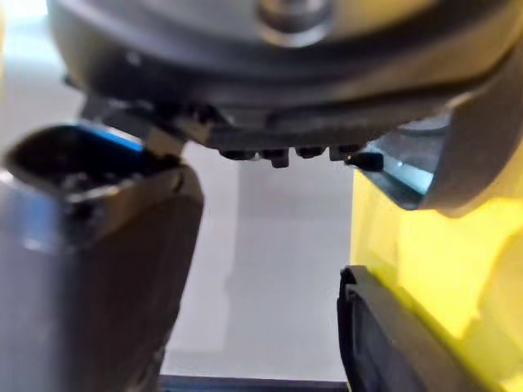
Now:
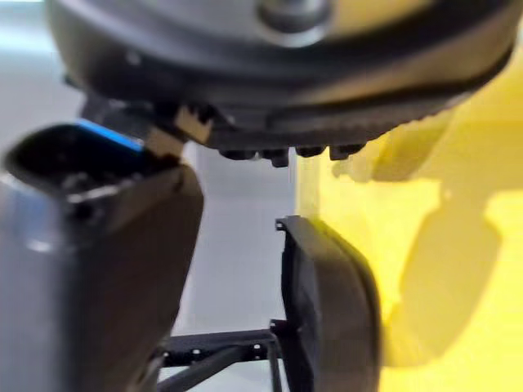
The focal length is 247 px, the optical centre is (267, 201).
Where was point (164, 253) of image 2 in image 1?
on the gripper
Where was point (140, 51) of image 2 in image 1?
on the gripper
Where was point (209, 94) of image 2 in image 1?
on the gripper
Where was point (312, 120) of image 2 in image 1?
on the gripper
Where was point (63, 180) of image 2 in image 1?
on the gripper
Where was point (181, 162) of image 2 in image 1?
on the gripper
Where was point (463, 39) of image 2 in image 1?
on the gripper
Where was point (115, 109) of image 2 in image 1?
on the gripper
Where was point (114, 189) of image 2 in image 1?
on the gripper
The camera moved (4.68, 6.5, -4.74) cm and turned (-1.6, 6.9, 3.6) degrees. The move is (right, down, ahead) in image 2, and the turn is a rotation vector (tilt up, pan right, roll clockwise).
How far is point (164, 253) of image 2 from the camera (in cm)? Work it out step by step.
Same point in image 1: it moves with the camera, so can't triangulate
Estimated depth ≈ 6.5 cm
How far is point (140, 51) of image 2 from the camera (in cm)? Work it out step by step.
Same point in image 1: it moves with the camera, so can't triangulate
Estimated depth ≈ 4.4 cm
